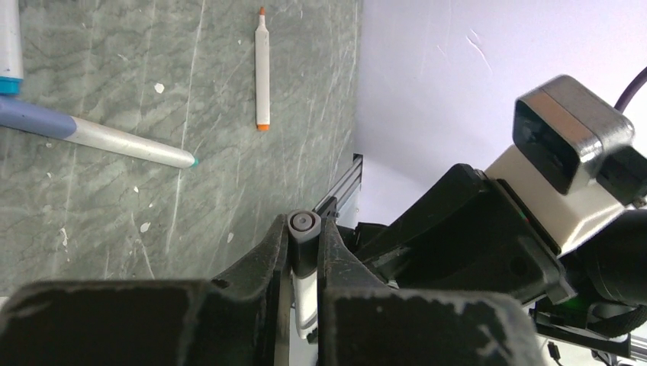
Along the camera's viewing axis, the spot at (492, 132) is 64.1 cm out.
In terms of distance to the camera, between the spot at (520, 17) and the spot at (107, 80) the larger belongs to the spot at (520, 17).
The z-distance from the camera to the spot at (238, 160) is 31.6 cm.
The estimated distance from the spot at (107, 80) to the spot at (238, 160) is 14.3 cm.
As for the spot at (188, 142) and the spot at (54, 187), the farther away is the spot at (188, 142).
The distance between the lens and the spot at (281, 87) is 36.7 cm.
